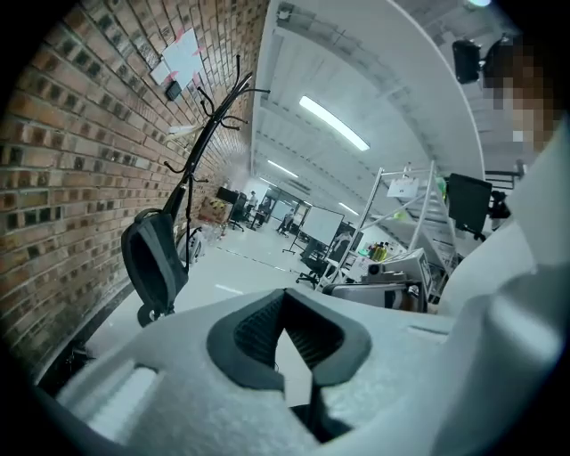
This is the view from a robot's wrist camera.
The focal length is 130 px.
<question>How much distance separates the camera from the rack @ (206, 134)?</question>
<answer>The camera is 54 cm from the rack @ (206, 134).</answer>
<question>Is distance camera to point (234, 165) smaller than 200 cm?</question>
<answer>No</answer>
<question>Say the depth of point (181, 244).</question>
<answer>140 cm.</answer>
